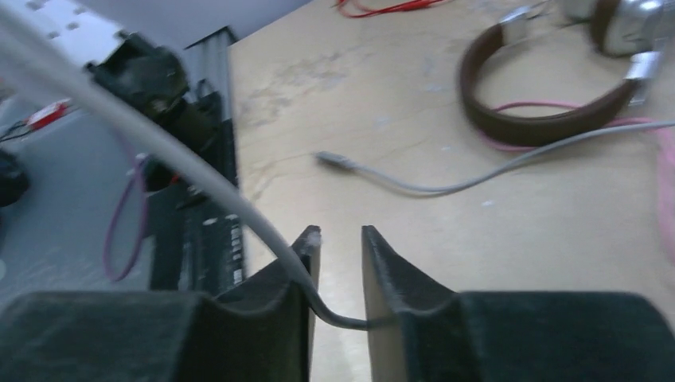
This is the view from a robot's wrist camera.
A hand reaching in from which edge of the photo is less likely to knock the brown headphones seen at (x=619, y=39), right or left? left
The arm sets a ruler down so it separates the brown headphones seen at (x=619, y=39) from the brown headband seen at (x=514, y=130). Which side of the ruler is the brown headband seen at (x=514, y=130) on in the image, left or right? left
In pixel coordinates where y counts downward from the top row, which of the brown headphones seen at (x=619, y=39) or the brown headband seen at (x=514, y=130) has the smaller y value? the brown headphones
